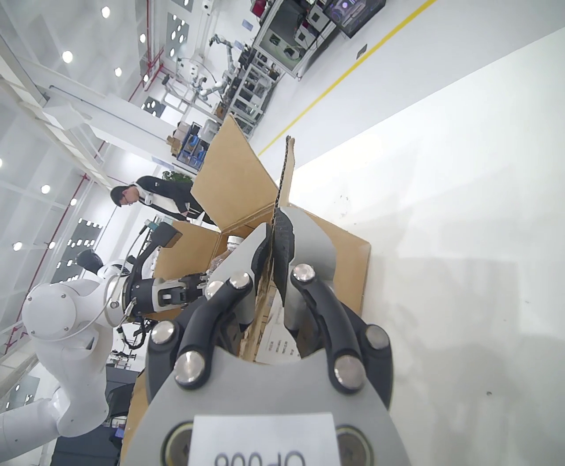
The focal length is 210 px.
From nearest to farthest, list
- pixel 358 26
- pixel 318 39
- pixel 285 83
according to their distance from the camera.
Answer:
pixel 358 26 < pixel 318 39 < pixel 285 83

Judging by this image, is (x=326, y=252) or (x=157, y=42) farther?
(x=157, y=42)

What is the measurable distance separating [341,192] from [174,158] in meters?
6.659

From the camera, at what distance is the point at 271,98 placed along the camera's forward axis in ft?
15.824

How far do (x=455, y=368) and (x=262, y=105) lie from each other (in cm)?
559.2

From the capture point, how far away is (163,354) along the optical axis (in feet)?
0.212

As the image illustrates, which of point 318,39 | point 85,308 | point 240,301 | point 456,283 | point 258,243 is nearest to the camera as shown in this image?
point 240,301

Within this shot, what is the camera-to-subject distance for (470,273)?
0.197 meters

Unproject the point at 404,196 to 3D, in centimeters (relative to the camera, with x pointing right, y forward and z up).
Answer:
(18.7, 29.5, 4.2)

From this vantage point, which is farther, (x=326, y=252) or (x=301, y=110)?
(x=301, y=110)

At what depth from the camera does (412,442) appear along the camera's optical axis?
0.600 ft

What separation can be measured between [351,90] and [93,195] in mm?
8462

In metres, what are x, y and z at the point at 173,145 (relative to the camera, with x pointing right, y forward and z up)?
(-2.843, 5.920, 2.250)

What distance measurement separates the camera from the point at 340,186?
0.438 meters

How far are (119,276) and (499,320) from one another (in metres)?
0.467

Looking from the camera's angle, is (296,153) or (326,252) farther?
(296,153)

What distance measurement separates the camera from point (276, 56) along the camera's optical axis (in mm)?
3110

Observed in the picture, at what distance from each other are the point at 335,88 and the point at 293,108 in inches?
41.89

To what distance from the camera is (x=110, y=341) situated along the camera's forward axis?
1.071 feet

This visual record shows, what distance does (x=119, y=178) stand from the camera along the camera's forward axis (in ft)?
23.091

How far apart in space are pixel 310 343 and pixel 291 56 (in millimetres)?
3895

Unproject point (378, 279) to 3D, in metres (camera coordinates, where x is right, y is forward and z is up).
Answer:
(0.141, 0.283, -0.074)

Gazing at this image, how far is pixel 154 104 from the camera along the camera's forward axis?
6350 millimetres
